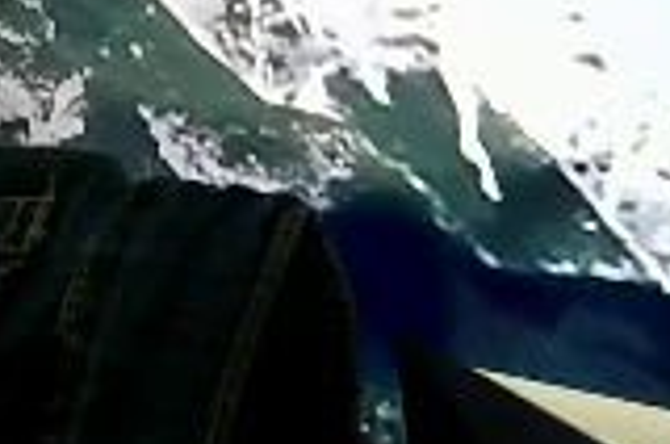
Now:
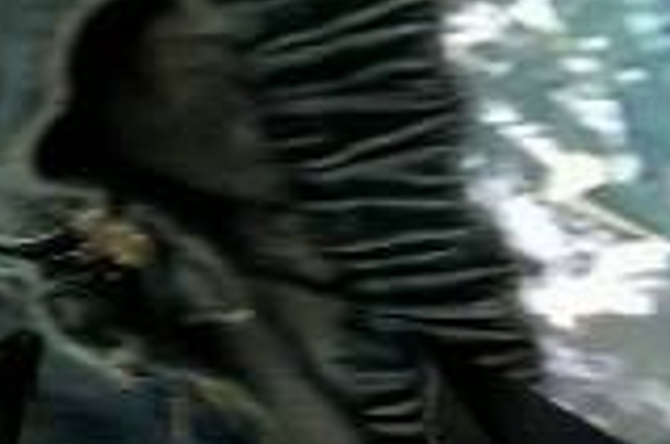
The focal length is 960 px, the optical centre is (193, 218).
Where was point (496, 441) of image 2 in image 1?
on the gripper
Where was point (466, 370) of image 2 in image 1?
on the gripper
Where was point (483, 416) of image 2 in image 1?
on the gripper
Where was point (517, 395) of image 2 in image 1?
on the gripper
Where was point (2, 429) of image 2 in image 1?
on the gripper
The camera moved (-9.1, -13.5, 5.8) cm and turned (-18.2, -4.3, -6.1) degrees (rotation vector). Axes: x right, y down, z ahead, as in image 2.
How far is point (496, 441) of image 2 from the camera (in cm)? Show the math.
Same point in image 1: it moves with the camera, so can't triangulate
Depth ≈ 15.0 cm
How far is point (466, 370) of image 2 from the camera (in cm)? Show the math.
Same point in image 1: it moves with the camera, so can't triangulate
Depth ≈ 17.1 cm
